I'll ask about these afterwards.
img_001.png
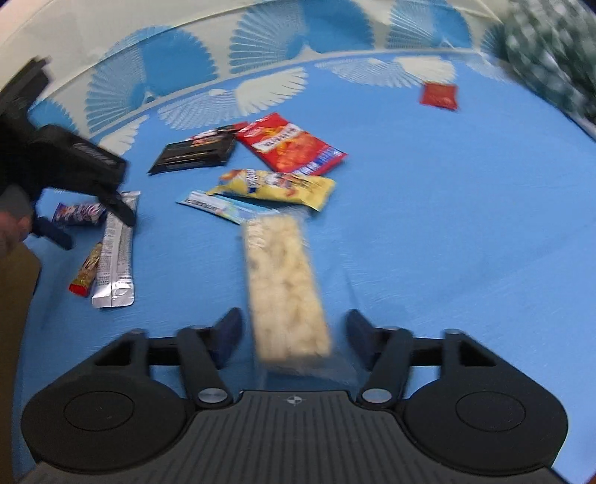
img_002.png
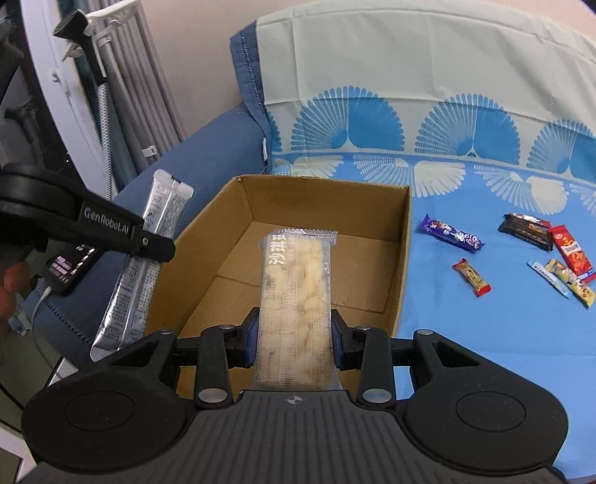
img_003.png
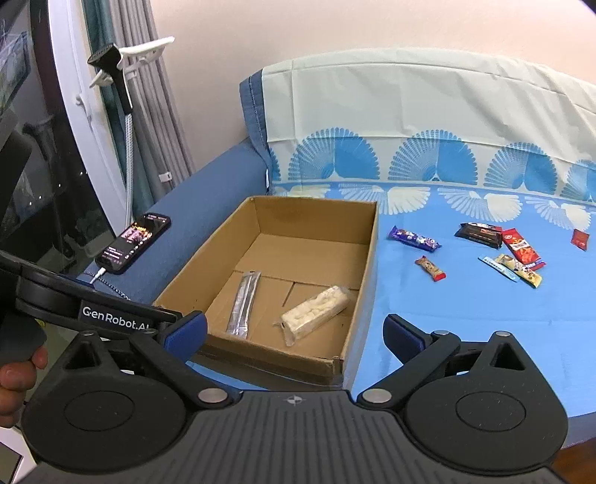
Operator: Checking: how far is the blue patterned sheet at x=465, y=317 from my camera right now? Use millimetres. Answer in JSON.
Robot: {"value_mm": 409}
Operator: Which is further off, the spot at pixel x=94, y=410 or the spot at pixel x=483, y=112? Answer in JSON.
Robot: {"value": "spot at pixel x=483, y=112"}
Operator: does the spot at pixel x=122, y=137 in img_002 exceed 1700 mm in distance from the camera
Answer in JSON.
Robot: {"value": false}
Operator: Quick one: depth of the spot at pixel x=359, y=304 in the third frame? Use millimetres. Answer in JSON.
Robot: {"value_mm": 327}
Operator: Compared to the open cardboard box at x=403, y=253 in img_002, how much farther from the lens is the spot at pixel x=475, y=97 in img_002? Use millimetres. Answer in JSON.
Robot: {"value_mm": 174}
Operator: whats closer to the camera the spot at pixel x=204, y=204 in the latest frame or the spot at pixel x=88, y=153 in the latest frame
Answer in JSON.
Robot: {"value": "spot at pixel x=204, y=204 in the latest frame"}
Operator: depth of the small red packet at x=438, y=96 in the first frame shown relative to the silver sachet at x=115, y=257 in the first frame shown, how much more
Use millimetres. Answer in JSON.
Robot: {"value_mm": 104}
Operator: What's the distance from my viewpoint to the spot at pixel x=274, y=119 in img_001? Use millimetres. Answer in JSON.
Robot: {"value_mm": 313}
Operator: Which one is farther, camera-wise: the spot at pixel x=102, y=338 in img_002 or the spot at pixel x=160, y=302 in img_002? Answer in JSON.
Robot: {"value": "spot at pixel x=160, y=302 in img_002"}
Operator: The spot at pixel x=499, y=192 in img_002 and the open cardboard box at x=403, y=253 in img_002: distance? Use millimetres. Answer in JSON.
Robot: {"value_mm": 406}
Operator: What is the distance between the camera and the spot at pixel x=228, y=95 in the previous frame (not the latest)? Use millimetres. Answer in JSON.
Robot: {"value_mm": 832}
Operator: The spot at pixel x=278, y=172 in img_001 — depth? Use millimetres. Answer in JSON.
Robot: {"value_mm": 242}
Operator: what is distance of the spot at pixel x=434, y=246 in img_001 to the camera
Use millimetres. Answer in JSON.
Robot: {"value_mm": 180}
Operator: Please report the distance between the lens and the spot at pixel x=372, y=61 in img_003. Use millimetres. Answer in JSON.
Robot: {"value_mm": 620}
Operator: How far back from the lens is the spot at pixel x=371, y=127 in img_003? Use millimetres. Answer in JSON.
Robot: {"value_mm": 705}
